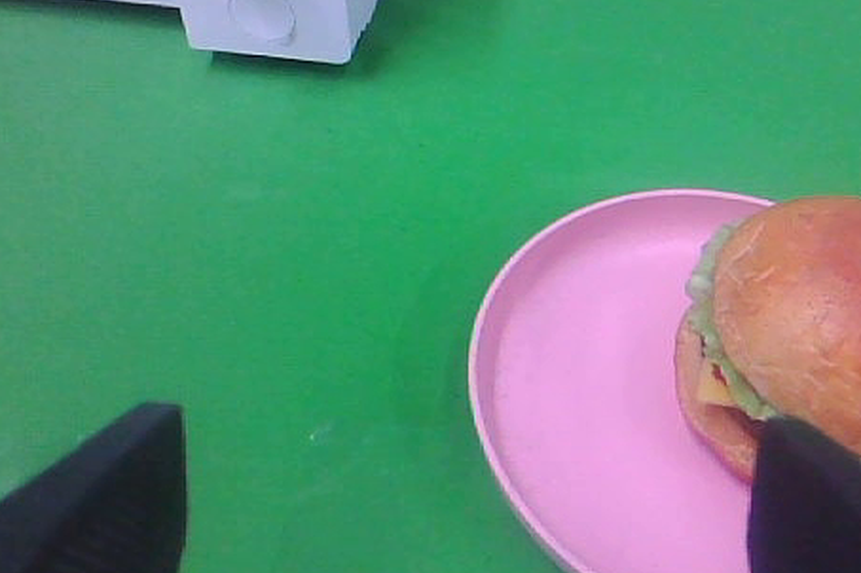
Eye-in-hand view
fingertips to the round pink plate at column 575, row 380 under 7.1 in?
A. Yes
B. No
B
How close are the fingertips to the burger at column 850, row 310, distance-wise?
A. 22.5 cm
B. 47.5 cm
A
